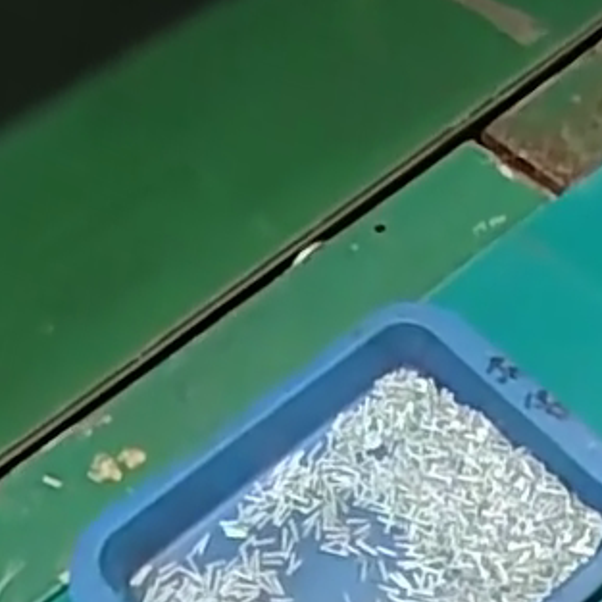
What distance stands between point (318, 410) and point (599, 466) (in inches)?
3.84

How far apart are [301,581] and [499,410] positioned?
3.43 inches

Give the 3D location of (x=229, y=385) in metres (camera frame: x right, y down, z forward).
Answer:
(-0.026, 0.031, 0.417)

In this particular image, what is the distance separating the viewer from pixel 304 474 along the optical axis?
0.387 meters

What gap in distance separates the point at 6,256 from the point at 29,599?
140 millimetres

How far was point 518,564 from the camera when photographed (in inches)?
13.93

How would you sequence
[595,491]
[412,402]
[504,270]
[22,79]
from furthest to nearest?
[22,79], [504,270], [412,402], [595,491]

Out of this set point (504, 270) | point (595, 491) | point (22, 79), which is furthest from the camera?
point (22, 79)

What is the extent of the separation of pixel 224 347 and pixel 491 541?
126 millimetres

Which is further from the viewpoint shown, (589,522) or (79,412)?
(79,412)

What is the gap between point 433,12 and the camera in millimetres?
554

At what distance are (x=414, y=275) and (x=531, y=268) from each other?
0.148ft

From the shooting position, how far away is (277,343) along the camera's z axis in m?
0.427

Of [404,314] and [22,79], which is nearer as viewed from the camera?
[404,314]

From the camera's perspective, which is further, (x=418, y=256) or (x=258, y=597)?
(x=418, y=256)

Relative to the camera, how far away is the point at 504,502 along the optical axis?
367 mm

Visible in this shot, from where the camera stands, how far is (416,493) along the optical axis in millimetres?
376

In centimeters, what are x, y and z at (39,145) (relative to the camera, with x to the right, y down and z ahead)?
(-10.6, -6.3, 47.2)

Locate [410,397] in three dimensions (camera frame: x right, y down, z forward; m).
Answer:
(0.039, 0.034, 0.398)

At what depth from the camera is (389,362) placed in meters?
0.402

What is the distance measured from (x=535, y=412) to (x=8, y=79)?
0.504 meters

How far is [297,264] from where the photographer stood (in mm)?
456

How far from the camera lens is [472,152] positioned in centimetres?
47.0
